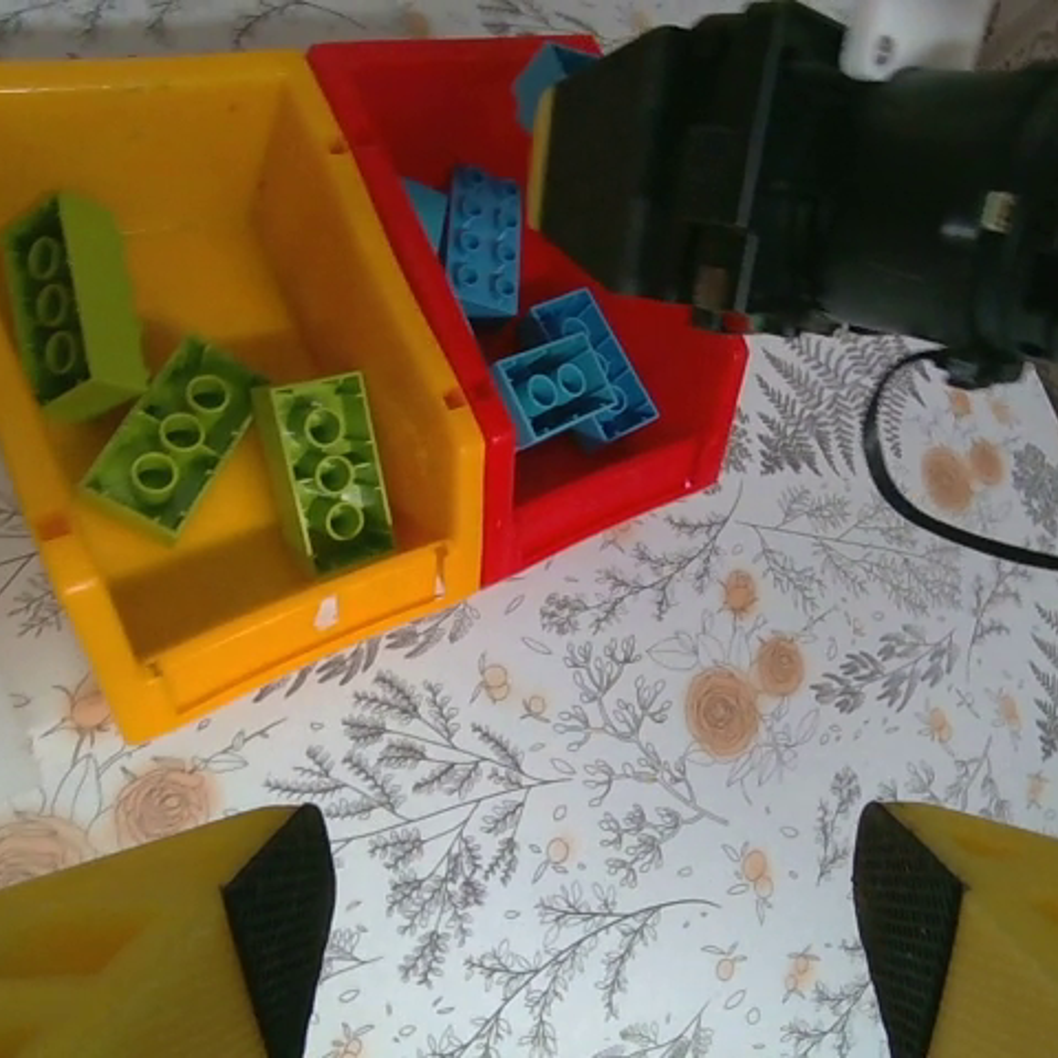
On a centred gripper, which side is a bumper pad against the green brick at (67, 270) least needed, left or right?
Right

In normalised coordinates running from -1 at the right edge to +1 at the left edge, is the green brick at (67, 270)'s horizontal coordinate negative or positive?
Positive

